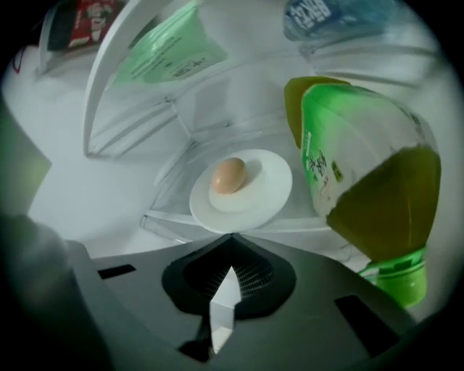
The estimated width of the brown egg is 4.4 cm.
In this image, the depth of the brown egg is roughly 13.8 cm.
